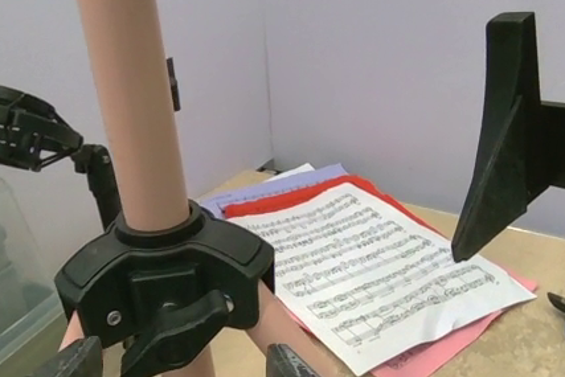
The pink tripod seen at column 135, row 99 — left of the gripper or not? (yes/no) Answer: yes
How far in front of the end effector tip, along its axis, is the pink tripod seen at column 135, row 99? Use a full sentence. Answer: Measured along the approach axis, the fingertips are short of the pink tripod seen at column 135, row 99 by 4.4 centimeters.
